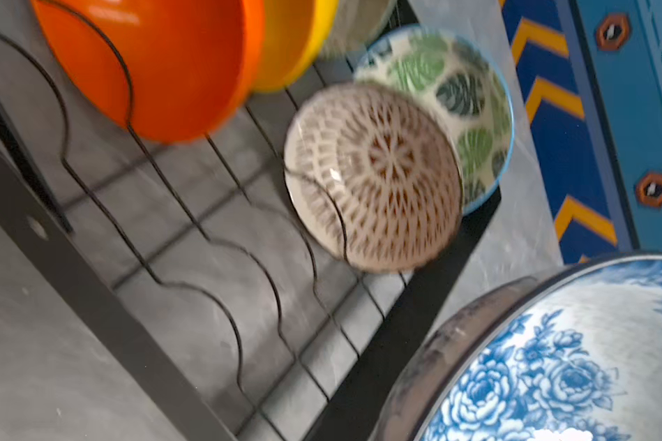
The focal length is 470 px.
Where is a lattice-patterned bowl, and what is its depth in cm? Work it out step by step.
Location: (370, 162)
Opposite edges: (290, 196), (455, 158)
Size in pixels = sqrt((455 - 290)**2 + (196 - 158)**2) = 169 px
Physical size ~ 10.9 cm
Distance from the camera = focal length * physical size / size in pixels = 470 * 10.9 / 169 = 30.3 cm
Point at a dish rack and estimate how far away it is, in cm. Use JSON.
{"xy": [267, 342], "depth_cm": 28.6}
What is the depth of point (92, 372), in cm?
21.9
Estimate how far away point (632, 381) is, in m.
0.143
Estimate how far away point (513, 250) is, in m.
0.524
